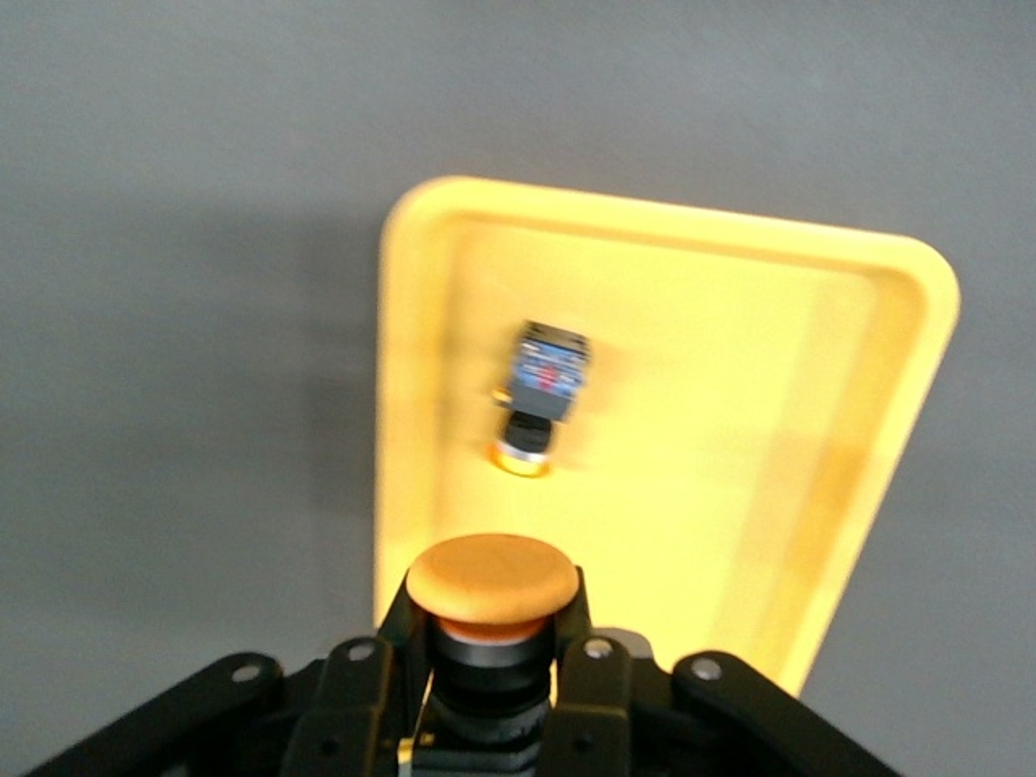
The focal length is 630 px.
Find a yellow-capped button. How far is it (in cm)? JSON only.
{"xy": [489, 602], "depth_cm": 12.5}
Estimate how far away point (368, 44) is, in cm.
28.0
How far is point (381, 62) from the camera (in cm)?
28.3
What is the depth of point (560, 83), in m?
0.282
